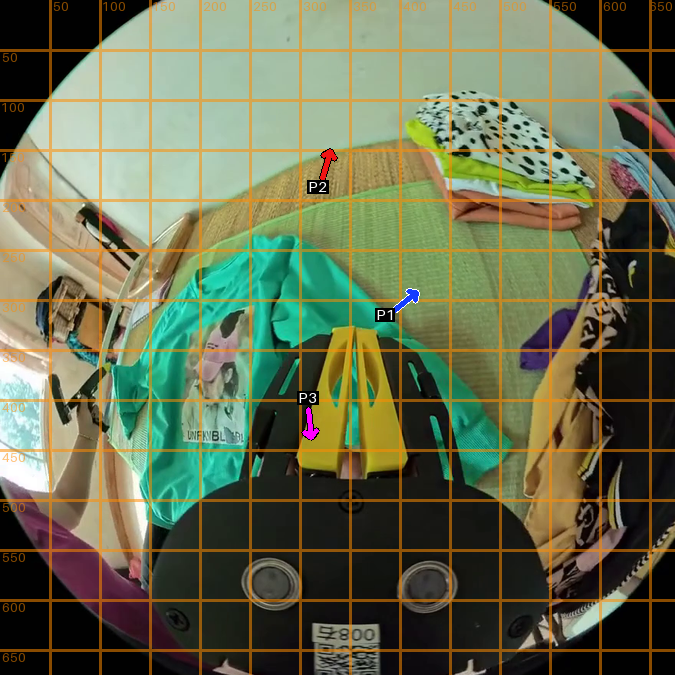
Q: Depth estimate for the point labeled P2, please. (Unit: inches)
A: Around 20.3 inches.
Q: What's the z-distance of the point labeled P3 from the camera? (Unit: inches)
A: Roughly 2.6 inches.
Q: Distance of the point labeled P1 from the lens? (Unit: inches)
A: It's about 11.5 inches away.
